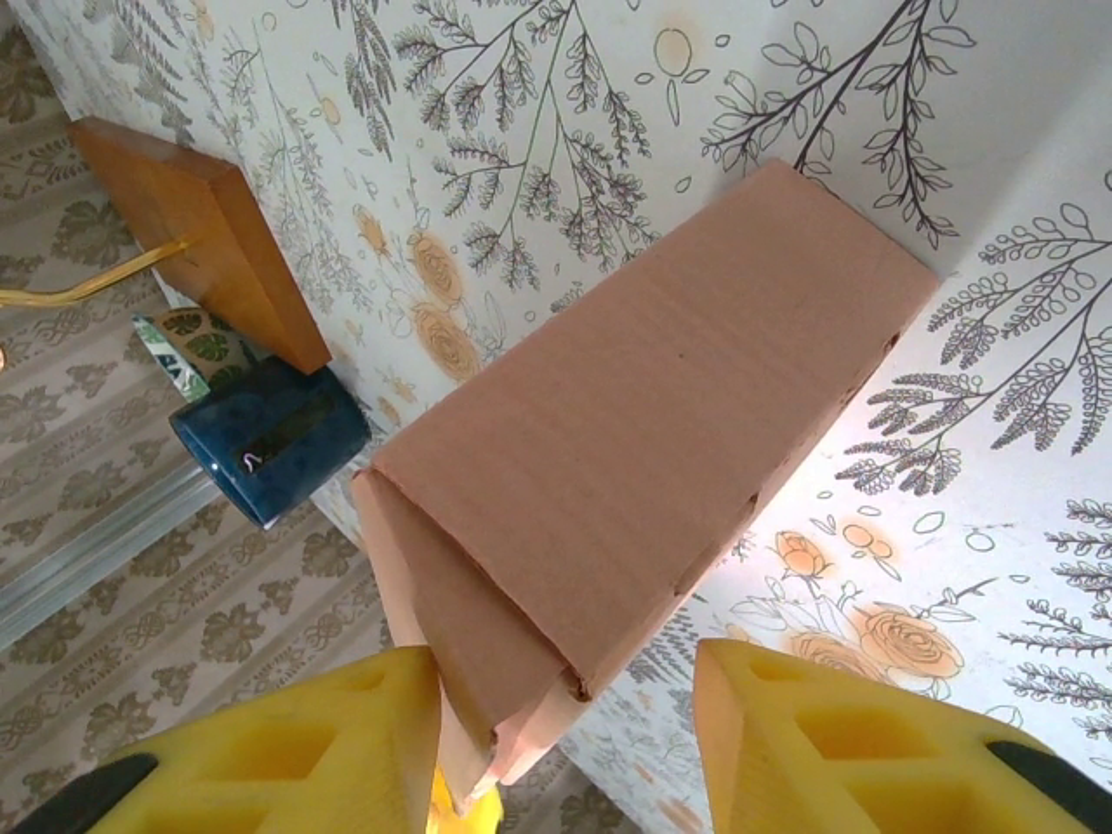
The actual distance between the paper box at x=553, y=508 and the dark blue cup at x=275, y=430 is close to 13 inches.
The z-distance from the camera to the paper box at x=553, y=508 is 3 inches.
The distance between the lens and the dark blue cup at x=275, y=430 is 15 inches.
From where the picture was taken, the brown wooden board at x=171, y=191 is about 14 inches away.
